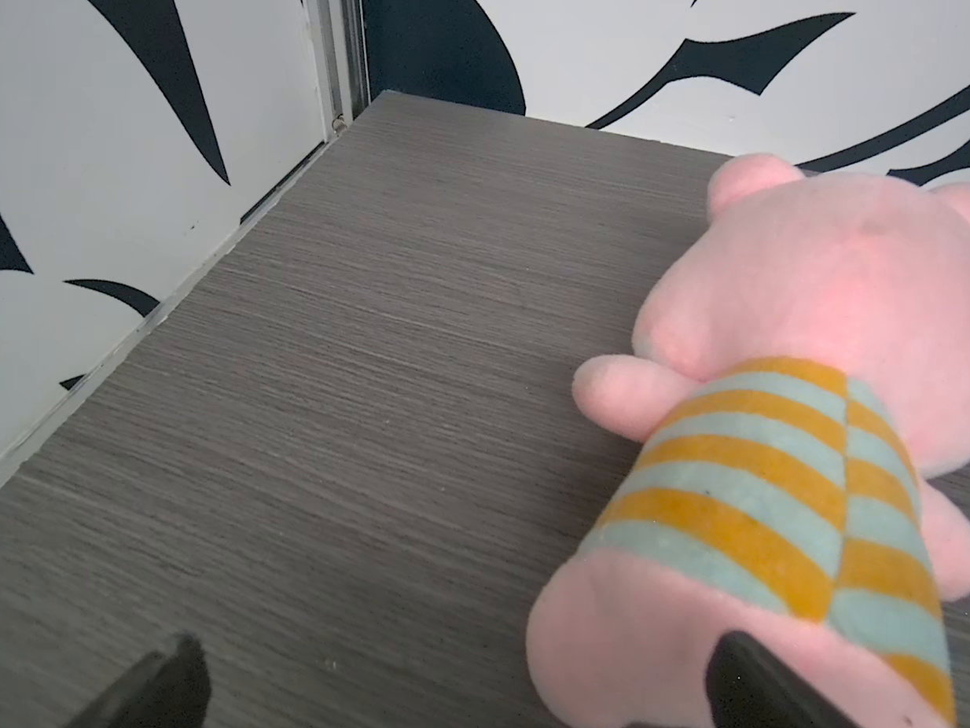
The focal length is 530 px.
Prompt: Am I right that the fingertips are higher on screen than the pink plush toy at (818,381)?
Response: no

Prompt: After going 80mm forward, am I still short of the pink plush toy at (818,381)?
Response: no

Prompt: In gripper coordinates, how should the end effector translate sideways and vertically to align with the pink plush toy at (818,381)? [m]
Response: right: 0.099m / up: 0.023m

